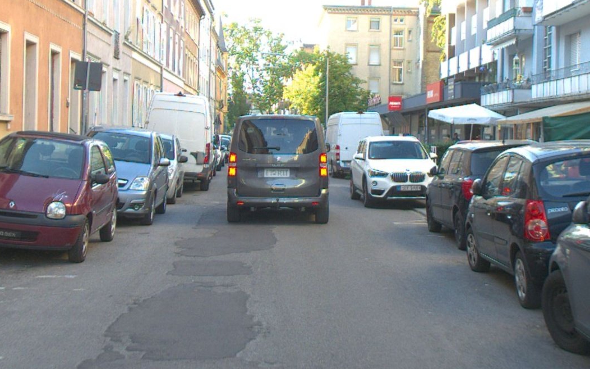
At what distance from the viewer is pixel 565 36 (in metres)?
33.5

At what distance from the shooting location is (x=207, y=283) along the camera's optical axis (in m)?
9.67

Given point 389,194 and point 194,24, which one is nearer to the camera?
point 389,194

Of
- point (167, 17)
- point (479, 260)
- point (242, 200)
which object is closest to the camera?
point (479, 260)

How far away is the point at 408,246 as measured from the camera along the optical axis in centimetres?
1336

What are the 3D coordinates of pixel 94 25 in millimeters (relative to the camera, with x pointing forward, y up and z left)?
(29922, 5038, 6691)

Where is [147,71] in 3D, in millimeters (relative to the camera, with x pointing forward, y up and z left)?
(43391, 5208, 7122)

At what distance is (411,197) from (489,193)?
10.2 meters

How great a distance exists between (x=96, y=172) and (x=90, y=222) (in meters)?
0.80

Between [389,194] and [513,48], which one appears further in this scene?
[513,48]

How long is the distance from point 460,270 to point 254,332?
446cm

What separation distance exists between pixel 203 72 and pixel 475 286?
7106cm

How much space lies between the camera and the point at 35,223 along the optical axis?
10390 millimetres

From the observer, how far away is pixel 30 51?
22817mm

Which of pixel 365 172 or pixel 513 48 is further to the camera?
pixel 513 48

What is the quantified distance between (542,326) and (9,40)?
15759 mm

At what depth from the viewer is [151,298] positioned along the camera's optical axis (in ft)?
29.1

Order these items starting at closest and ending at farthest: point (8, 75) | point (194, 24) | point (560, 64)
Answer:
point (8, 75)
point (560, 64)
point (194, 24)

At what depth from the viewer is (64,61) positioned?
25.9 metres

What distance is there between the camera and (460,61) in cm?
7433

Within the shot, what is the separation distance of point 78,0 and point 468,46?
171 feet

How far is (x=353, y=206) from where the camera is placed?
21.2 m

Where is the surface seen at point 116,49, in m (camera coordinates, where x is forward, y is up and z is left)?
(34.44, 4.90, 6.84)
